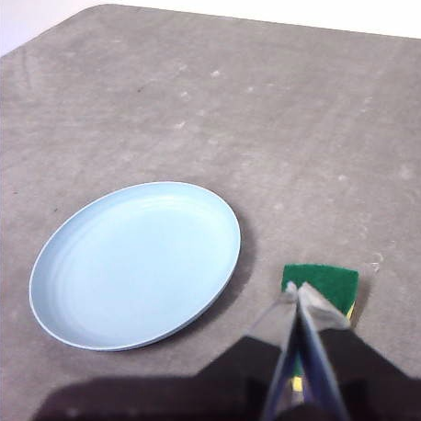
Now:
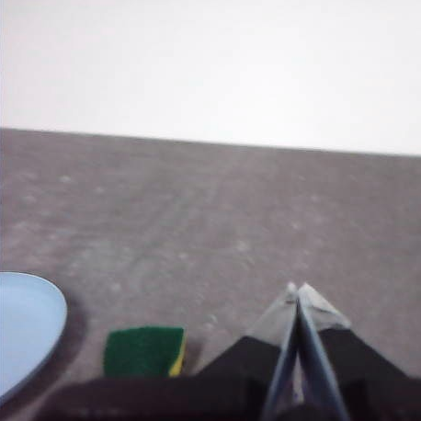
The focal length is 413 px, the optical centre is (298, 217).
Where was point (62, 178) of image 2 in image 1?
[212, 73]
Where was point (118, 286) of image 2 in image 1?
[280, 205]
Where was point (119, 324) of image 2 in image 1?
[286, 248]
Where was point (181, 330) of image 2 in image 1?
[356, 273]
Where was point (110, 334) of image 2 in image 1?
[285, 265]
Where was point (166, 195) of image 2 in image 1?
[319, 100]
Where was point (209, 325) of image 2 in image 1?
[376, 265]
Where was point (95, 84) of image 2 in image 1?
out of view
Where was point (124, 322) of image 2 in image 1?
[290, 247]
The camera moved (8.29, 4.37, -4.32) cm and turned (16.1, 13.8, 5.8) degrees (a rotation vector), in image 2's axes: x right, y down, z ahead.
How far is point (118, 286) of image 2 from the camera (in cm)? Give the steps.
In image 1: (280, 205)
Lens distortion: small
Without the rotation = (280, 205) rotated by (-16.1, -13.8, -5.8) degrees = (179, 333)
Shift in x = 179 − 118 = 61 px
Pixels from centre = 179 − 298 = -119 px
Depth = (focal length × move right − pixels from centre × move ahead) / shift = (413 × 8.29 − (-119) × (-4.32)) / 61 = (3423.77 − 514.08) / 61 = 2909.69 / 61 = 47.7 cm
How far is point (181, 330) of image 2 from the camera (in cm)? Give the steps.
In image 1: (356, 273)
Lens distortion: small
Without the rotation = (356, 273) rotated by (-16.1, -13.8, -5.8) degrees = (268, 397)
Shift in x = 268 − 181 = 87 px
Pixels from centre = 268 − 298 = -30 px
Depth = (focal length × move right − pixels from centre × move ahead) / shift = (413 × 8.29 − (-30) × (-4.32)) / 87 = (3423.77 − 129.6) / 87 = 3294.17 / 87 = 37.9 cm
